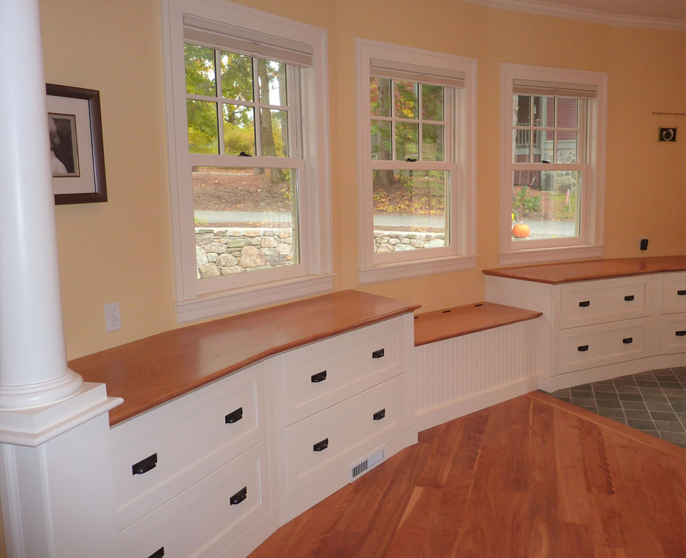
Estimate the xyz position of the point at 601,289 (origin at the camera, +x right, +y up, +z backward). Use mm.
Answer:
(1768, -69, -3934)

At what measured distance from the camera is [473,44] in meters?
3.90

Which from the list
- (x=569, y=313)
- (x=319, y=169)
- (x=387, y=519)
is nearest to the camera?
(x=387, y=519)

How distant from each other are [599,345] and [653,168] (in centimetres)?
174

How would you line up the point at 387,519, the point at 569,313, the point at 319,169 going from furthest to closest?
the point at 569,313, the point at 319,169, the point at 387,519

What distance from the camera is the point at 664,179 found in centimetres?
479

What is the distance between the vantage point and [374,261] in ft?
11.9

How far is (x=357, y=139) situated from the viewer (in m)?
3.39

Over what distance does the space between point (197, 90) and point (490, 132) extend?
2230 mm

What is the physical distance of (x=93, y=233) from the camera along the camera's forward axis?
2.17 m

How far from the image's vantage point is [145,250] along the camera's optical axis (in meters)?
2.41

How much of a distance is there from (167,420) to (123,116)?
1230 millimetres

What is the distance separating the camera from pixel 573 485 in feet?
8.67

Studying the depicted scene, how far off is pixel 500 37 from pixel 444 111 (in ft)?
2.35

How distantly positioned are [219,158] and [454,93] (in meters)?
1.92

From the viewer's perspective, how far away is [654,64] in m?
4.65

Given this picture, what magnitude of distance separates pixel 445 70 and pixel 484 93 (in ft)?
1.34

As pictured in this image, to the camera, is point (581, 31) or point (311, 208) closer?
point (311, 208)

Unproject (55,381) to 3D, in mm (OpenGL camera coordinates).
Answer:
(-725, -257, -1452)

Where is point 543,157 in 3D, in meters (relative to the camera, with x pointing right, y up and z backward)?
(1.51, 0.91, -4.35)

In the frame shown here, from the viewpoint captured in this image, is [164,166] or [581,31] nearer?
[164,166]

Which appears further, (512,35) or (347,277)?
(512,35)

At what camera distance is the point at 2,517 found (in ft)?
5.32
